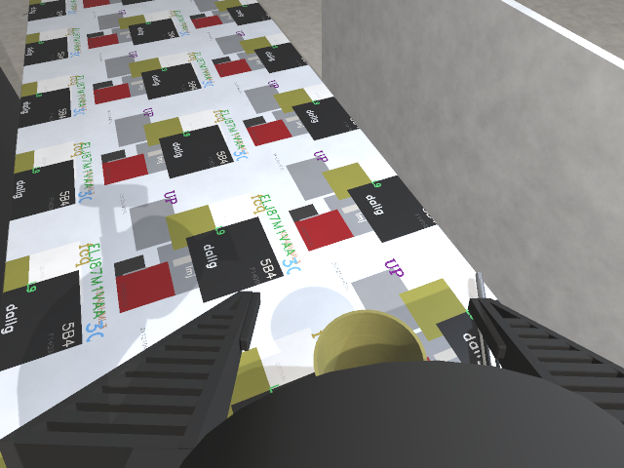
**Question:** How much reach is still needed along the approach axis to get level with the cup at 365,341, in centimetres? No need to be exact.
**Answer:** roughly 21cm

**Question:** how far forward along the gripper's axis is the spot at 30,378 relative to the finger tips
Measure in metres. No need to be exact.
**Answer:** roughly 0.21m

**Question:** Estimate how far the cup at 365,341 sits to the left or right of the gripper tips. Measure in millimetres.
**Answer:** right 28mm

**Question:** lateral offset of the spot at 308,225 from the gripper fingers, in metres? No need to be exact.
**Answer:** left 0.03m

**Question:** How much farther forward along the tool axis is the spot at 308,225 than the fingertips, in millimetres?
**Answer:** roughly 402mm

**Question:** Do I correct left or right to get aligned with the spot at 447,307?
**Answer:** right

